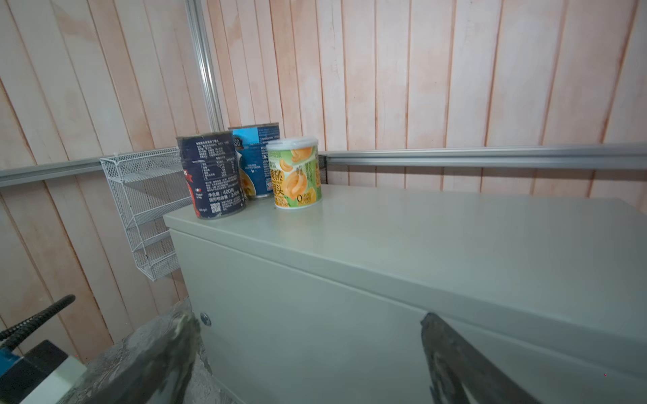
<question>Report the distance the navy can seen at 213,178 lies ahead of the fingertips along the gripper's heading. Measure in centimetres.</question>
<answer>21.8 cm</answer>
<question>The yellow-green can seen at 296,175 within 50 cm of the fingers' ends? (Y/N)</question>
<answer>Y</answer>
<question>How much do the fingers need to go left or right to get in line with the navy can seen at 213,178 (centimetres)?</question>
<answer>left by 12.1 cm</answer>
